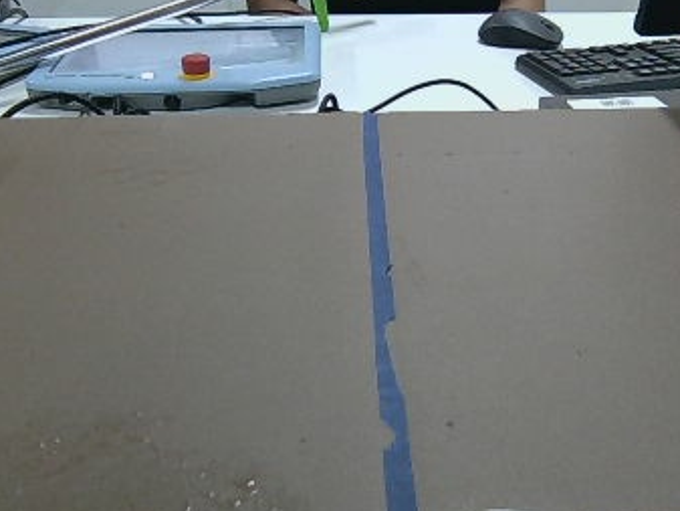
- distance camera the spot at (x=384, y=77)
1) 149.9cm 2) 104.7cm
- 2)
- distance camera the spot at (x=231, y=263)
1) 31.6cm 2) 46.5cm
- 2)
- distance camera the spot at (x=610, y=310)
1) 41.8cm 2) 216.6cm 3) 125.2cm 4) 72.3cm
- 1)
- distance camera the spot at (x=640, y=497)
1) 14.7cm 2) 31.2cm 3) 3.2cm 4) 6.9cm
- 2)
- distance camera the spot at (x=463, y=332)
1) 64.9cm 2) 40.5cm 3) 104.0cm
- 2)
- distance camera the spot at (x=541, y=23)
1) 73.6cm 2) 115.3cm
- 2)
